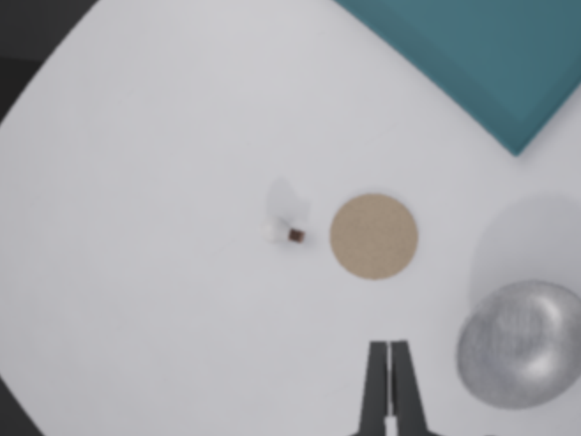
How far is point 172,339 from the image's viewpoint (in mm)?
518

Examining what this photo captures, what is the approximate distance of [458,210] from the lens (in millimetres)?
398

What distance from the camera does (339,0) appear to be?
1.206 feet

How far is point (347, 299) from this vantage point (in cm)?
44.6

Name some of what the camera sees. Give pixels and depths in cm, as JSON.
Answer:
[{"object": "coaster", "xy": [373, 237], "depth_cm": 42.2}, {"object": "bowl", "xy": [523, 345], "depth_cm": 40.3}]

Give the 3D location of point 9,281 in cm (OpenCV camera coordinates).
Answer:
(-44.5, 10.0, 58.8)

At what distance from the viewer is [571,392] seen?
1.321 feet

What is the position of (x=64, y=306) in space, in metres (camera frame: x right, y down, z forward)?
(-0.325, 0.124, 0.561)

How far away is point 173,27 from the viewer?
437 mm

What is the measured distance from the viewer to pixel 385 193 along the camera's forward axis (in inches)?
16.28

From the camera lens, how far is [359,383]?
46.5cm
